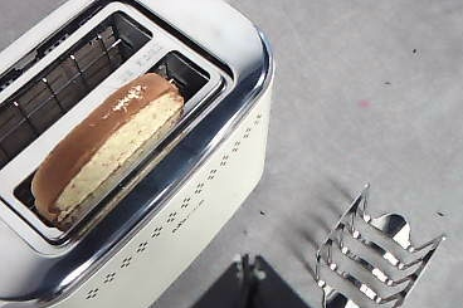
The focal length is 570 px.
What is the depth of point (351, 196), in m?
0.540
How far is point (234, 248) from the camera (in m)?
0.515
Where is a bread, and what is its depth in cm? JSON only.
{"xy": [141, 112], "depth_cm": 32.8}
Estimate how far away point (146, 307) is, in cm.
46.5
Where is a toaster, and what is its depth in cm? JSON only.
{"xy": [73, 284], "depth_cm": 32.2}
